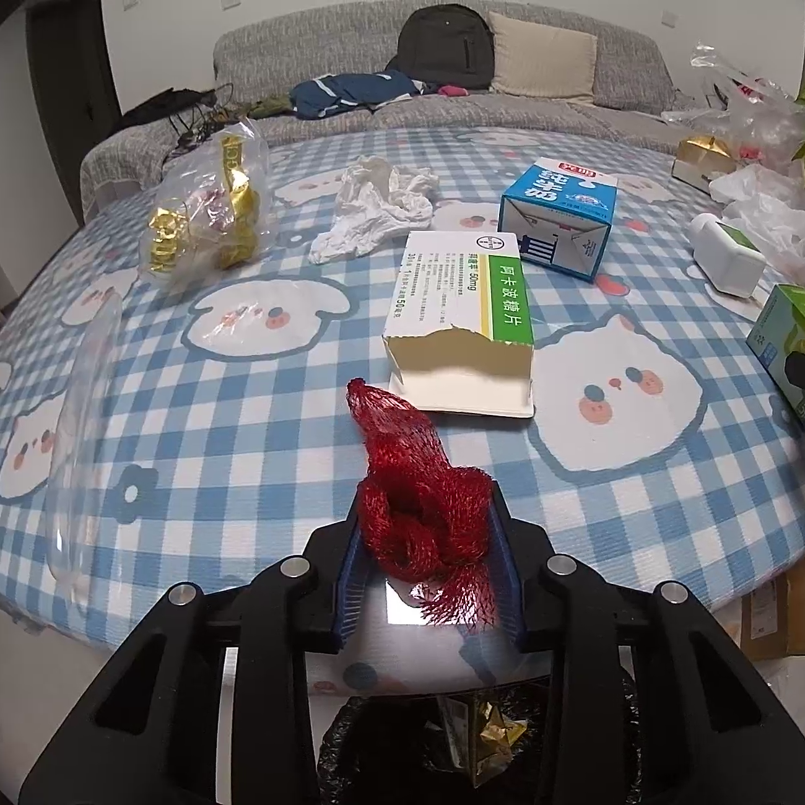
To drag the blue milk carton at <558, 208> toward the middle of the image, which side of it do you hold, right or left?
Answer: left
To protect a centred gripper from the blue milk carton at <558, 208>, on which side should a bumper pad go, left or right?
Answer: right
